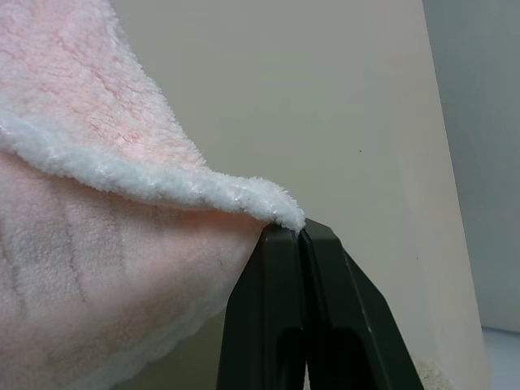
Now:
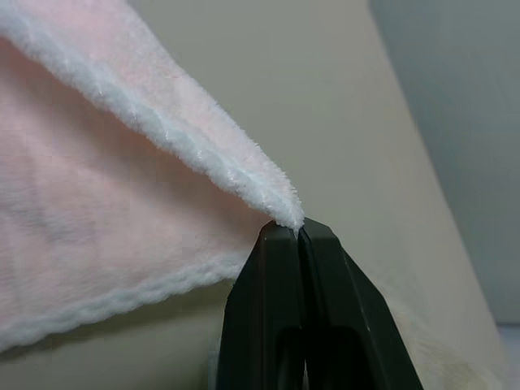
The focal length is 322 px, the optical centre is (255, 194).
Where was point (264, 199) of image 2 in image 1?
moved
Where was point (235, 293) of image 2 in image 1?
on the gripper
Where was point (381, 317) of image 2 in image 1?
on the gripper
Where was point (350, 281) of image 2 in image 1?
on the gripper
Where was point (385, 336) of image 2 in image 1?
on the gripper
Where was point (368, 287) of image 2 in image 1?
on the gripper
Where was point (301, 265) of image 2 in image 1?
on the gripper
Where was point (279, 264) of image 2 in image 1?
on the gripper
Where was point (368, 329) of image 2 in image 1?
on the gripper
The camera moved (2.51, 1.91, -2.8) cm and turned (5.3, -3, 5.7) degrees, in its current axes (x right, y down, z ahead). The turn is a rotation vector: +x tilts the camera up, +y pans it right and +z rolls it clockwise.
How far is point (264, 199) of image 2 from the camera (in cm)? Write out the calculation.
Match in image 1: it moved, so can't triangulate
Depth by eye ≈ 8.5 cm
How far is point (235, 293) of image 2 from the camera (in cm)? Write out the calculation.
Match in image 1: it moves with the camera, so can't triangulate
Depth by eye ≈ 6.7 cm
